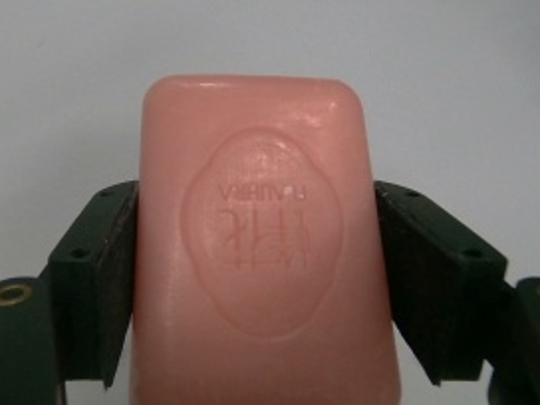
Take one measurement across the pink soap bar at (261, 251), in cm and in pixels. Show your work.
Actual size ≈ 4.3 cm
Opposite edges: (137, 251), (380, 251)
Size in pixels = 380 - 137 = 243 px
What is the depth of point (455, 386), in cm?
15.0
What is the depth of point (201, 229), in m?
0.073
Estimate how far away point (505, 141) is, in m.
0.199
